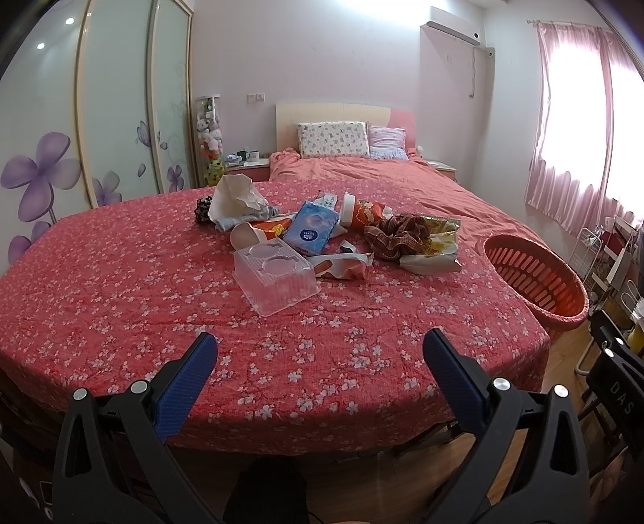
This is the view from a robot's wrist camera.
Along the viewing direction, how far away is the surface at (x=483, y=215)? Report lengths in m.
1.179 meters

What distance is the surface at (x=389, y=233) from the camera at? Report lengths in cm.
34.1 centimeters

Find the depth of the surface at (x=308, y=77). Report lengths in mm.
1966 millimeters

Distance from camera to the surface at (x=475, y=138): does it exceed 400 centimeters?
no

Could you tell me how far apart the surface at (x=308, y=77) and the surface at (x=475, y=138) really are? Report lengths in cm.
224.3 centimeters

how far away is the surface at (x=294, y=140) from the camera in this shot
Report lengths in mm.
2203 millimeters

